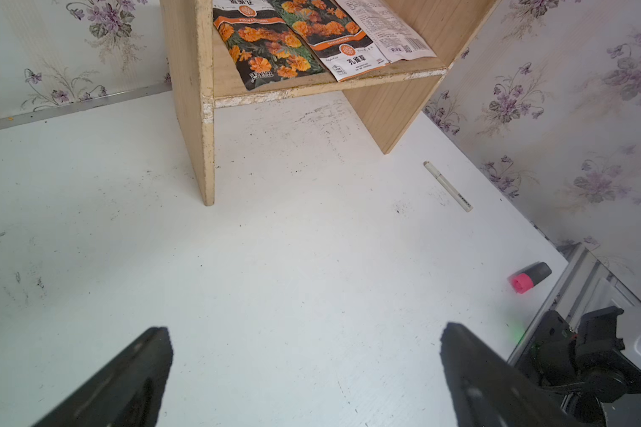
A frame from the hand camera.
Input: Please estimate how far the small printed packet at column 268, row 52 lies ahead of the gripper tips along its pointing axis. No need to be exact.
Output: 31 cm in the pointing direction.
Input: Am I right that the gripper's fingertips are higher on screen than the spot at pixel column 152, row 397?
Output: Yes.
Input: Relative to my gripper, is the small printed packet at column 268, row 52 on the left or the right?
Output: Left, as far as I can tell.
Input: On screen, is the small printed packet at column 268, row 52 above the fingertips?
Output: Yes.
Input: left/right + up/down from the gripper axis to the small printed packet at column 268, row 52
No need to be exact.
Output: Shift 5 cm to the left and 6 cm up.
